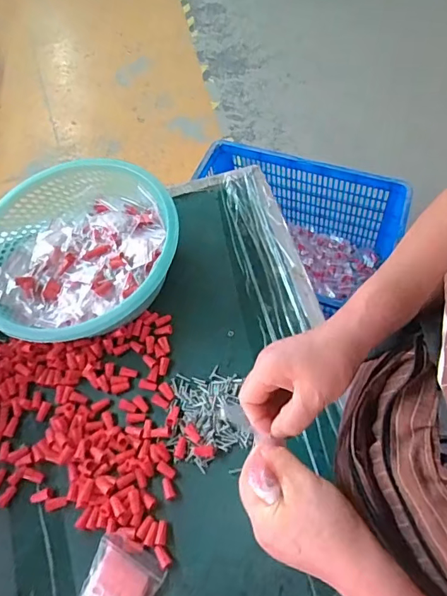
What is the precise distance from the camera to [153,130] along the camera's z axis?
73.75 inches

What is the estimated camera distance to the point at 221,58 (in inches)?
82.17

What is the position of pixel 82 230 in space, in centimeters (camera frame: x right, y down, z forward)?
(-20.8, -10.4, 67.4)

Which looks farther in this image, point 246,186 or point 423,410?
point 246,186

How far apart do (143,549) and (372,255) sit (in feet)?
3.933

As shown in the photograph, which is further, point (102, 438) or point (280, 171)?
point (280, 171)

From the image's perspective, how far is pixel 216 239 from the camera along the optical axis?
70.8cm

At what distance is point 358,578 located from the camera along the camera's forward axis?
337mm

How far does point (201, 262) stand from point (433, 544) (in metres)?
0.472

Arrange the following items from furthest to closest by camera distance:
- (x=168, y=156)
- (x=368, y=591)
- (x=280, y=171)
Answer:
(x=168, y=156), (x=280, y=171), (x=368, y=591)

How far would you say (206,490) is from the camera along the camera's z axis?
56.1cm

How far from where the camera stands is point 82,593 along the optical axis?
1.735 ft

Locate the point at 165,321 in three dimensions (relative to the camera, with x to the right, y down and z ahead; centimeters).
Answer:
(-7.8, 2.7, 63.9)

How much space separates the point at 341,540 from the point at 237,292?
1.215 feet

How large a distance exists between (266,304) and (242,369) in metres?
0.099

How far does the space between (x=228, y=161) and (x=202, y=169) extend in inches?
3.31

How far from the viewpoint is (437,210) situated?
39.5cm

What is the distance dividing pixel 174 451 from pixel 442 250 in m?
0.383

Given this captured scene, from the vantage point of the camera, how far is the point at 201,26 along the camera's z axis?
84.80 inches

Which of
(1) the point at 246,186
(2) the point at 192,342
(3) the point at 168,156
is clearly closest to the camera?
(2) the point at 192,342

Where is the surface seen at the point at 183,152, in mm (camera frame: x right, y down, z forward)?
(-167, -610, 1815)

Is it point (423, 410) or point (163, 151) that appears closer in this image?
point (423, 410)

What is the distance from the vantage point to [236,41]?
2.170 metres
